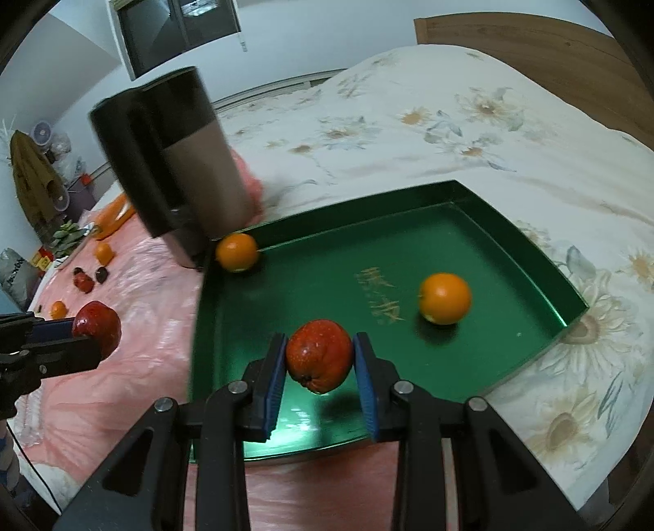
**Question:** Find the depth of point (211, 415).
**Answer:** 62 millimeters

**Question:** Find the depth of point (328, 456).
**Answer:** 119 millimeters

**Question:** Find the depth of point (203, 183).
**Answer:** 243 millimeters

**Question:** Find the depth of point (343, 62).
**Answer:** 1409 millimeters

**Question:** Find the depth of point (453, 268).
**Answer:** 207 millimeters

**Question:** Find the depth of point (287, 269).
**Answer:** 244 millimeters

